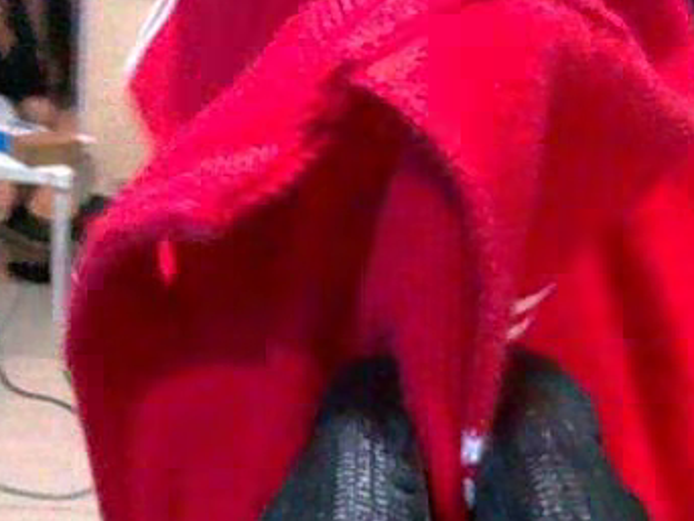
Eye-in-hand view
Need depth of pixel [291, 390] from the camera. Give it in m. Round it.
about 0.10m
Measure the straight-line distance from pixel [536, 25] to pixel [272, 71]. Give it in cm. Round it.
about 3cm
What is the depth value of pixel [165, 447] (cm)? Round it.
about 11cm
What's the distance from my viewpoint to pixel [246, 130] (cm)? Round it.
about 8cm
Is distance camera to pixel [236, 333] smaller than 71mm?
nope
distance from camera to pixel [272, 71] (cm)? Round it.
about 9cm
